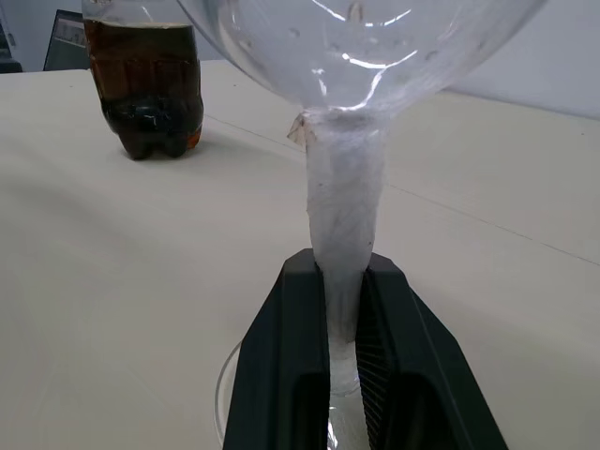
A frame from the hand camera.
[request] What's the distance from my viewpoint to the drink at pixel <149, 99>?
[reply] 0.238 meters
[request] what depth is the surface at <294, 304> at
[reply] 0.067 meters
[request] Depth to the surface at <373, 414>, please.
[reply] 0.067 meters
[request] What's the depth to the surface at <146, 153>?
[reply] 0.264 meters
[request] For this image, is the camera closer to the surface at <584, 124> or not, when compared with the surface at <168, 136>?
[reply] nope
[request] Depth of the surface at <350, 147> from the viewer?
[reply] 0.065 meters
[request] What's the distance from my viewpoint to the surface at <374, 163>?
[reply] 0.066 meters
